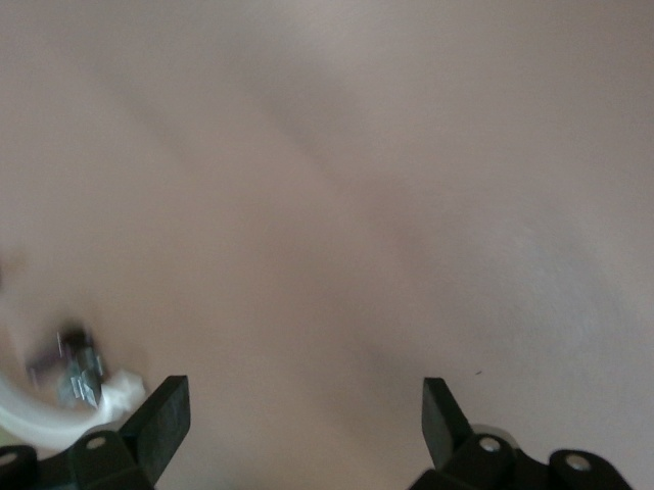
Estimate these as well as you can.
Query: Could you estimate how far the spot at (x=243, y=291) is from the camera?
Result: 33cm.
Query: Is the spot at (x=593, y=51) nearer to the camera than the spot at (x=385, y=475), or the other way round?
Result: The spot at (x=593, y=51).
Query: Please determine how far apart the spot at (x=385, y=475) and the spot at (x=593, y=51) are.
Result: 37cm.
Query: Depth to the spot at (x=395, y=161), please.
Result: 27cm.
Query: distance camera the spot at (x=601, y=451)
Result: 33cm.
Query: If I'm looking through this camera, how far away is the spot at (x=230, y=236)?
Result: 31cm.
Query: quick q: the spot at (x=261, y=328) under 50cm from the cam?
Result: Yes.
